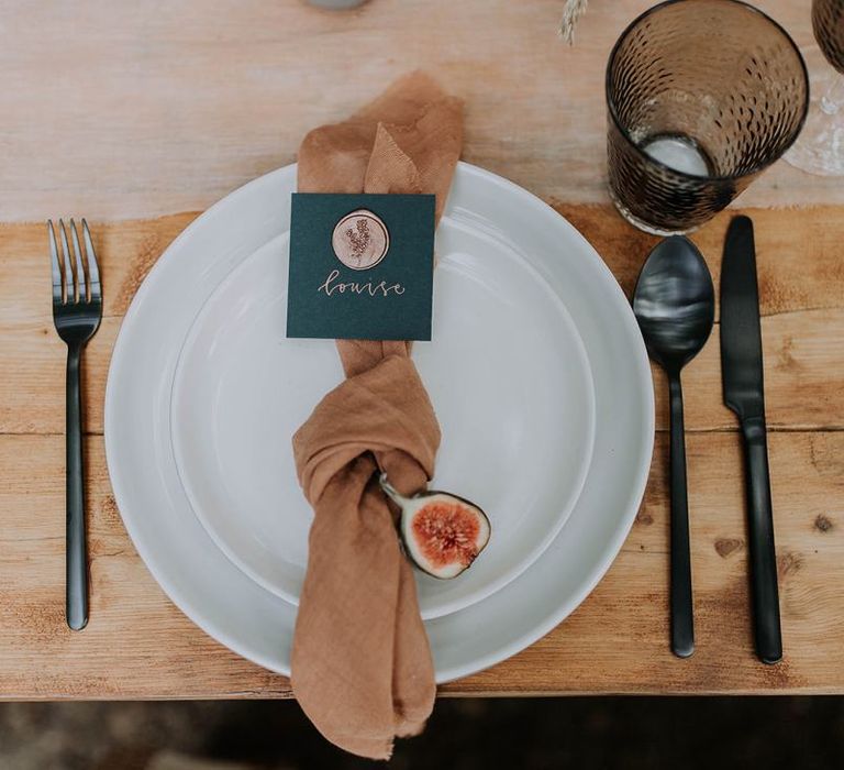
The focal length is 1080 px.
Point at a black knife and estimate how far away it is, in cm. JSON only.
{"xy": [751, 421], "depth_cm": 54.5}
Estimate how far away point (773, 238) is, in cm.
56.9
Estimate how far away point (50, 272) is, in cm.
57.7
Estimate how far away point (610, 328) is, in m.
0.530
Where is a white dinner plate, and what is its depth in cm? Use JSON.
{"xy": [193, 314], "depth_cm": 54.6}
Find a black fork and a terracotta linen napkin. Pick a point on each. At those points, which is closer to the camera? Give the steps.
Black fork: pixel (74, 331), depth ≈ 56.4 cm
Terracotta linen napkin: pixel (357, 441), depth ≈ 50.3 cm
Comparison: 50.3 < 56.4
Closer to the camera: terracotta linen napkin
